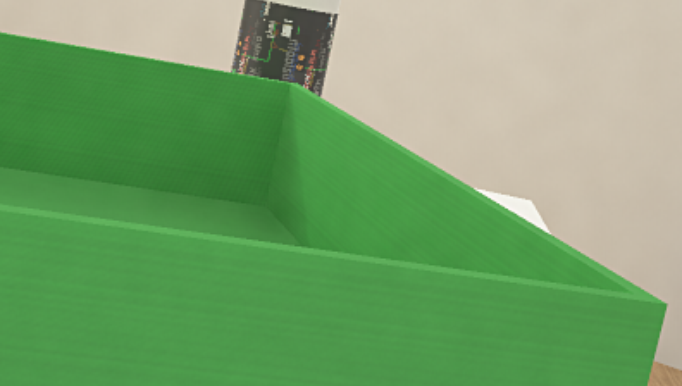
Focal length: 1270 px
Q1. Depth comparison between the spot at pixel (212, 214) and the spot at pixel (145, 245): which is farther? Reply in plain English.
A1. Checking the spot at pixel (212, 214) against the spot at pixel (145, 245), the farther from the camera turns out to be the spot at pixel (212, 214).

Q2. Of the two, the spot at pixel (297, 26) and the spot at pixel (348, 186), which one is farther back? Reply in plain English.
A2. Of the spot at pixel (297, 26) and the spot at pixel (348, 186), the one sitting further away is the spot at pixel (297, 26).

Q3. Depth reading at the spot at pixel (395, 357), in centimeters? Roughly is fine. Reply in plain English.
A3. The spot at pixel (395, 357) is at a depth of 33 centimeters.

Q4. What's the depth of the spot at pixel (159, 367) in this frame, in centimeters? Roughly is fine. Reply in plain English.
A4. In camera coordinates, the spot at pixel (159, 367) has a depth of 31 centimeters.

